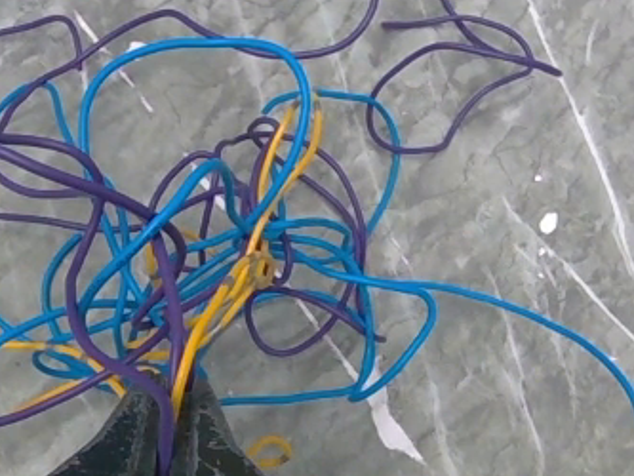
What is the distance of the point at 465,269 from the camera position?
26.3cm

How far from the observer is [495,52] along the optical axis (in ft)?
0.962

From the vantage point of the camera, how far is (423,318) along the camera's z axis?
9.99 inches

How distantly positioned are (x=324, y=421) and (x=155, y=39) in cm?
13.0

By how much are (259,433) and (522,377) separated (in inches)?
3.28

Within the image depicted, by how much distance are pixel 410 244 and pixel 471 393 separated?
0.159ft

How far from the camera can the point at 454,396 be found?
24.8cm

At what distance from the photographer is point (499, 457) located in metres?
0.245

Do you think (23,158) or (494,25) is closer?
(23,158)

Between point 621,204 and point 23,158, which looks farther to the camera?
point 621,204

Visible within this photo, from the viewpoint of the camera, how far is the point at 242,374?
0.233 meters

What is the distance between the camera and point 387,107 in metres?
0.275

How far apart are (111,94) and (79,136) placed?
0.018m

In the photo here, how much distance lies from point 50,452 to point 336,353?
0.086 meters

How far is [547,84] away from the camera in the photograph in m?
0.294

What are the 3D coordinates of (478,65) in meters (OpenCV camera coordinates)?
(0.053, -0.057, 0.290)

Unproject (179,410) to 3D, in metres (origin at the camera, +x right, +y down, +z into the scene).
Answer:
(-0.021, 0.026, 0.121)

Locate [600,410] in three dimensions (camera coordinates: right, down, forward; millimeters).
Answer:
(85, 53, 259)

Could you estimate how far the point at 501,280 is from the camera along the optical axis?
26.5 centimetres

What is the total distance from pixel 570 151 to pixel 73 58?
165mm
